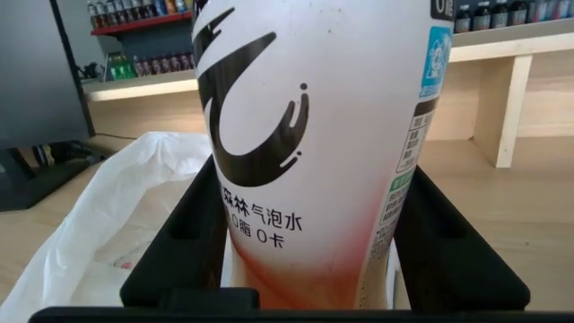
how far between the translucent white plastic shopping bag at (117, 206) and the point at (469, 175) The translucent white plastic shopping bag at (117, 206) and the point at (469, 175) sit about 50.2 cm from each other.
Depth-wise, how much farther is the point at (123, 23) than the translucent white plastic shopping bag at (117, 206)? How much farther the point at (123, 23) is than the translucent white plastic shopping bag at (117, 206) from the camera: 162.2 cm.
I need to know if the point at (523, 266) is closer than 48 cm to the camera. Yes
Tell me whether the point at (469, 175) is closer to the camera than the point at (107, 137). Yes
